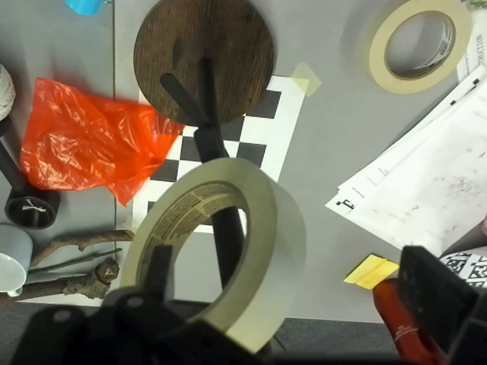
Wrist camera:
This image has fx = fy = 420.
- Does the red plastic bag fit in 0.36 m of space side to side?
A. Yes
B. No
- A
